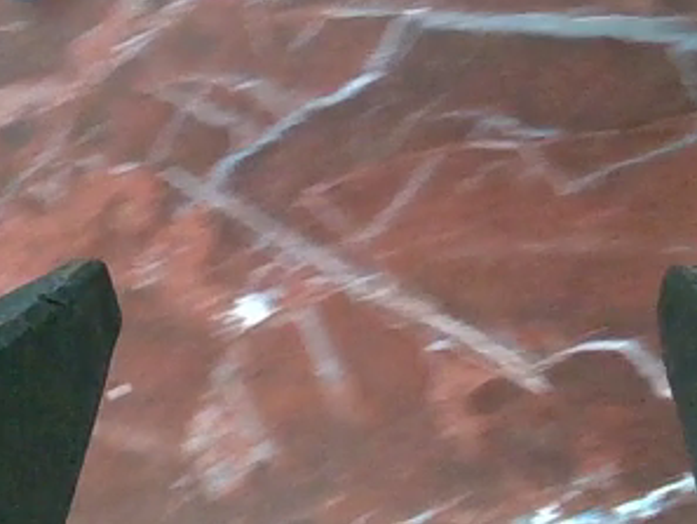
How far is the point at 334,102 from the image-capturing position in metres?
0.285

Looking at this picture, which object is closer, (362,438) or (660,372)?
(660,372)

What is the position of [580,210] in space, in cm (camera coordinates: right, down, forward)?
(6.6, -1.5, 25.8)

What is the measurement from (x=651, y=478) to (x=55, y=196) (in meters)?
0.207

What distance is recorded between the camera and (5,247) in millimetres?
319

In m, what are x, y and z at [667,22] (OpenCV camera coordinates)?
(0.091, -0.068, 0.254)

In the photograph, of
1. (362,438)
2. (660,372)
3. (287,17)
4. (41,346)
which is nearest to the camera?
(41,346)

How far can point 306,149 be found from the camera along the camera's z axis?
0.287m

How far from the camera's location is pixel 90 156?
31.2 centimetres

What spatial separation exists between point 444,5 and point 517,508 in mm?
148

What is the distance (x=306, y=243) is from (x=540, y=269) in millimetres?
72

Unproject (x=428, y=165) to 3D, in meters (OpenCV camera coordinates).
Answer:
(0.024, -0.029, 0.274)

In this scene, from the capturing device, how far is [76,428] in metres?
0.136

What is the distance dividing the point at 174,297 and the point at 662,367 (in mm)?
149

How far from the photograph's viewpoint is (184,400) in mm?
291

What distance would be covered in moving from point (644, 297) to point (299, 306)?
101 millimetres

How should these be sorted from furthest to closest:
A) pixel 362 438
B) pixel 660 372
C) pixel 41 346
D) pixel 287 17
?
pixel 287 17 > pixel 362 438 > pixel 660 372 > pixel 41 346

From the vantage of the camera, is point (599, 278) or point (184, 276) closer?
point (599, 278)

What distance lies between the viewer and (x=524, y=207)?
0.863ft

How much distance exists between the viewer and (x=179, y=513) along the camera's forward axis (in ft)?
0.945

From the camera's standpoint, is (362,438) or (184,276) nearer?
(362,438)

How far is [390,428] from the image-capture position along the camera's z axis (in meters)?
0.270

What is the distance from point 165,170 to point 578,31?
138 mm
